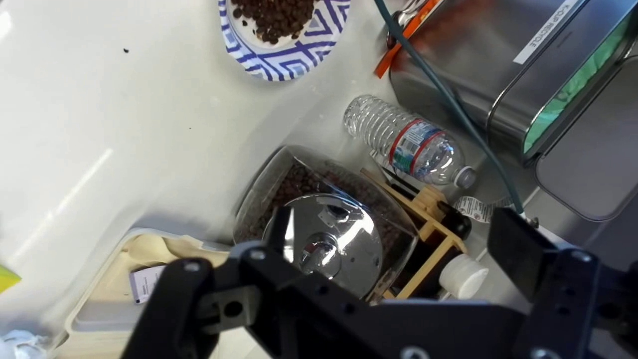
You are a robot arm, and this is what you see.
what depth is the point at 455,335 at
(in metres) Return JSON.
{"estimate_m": 0.084}
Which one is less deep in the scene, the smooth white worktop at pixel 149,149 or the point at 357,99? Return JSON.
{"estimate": "smooth white worktop at pixel 149,149"}
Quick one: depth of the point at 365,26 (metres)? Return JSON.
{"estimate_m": 0.457}
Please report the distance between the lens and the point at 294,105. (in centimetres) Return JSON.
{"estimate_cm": 45.6}
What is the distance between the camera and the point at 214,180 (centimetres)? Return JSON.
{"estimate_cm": 44.0}
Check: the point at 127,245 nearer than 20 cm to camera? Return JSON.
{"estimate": false}
